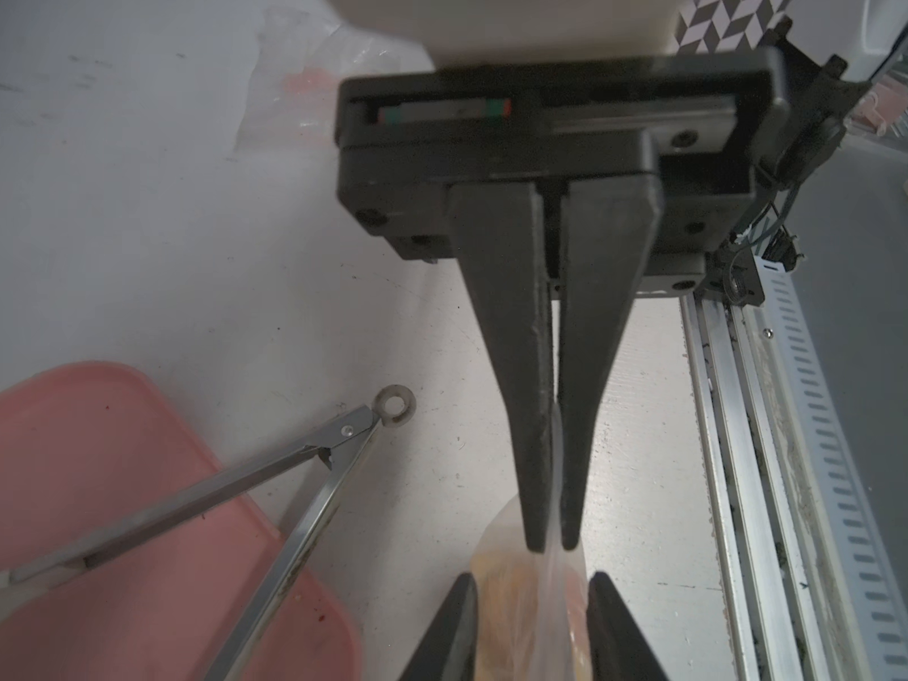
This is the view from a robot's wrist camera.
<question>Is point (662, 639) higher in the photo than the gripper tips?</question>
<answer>no</answer>
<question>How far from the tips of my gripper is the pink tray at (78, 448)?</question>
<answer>9.2 inches</answer>
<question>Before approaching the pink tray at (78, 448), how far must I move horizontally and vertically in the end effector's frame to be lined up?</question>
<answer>left: 8.4 inches and down: 1.3 inches</answer>
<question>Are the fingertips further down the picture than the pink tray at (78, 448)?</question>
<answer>yes</answer>
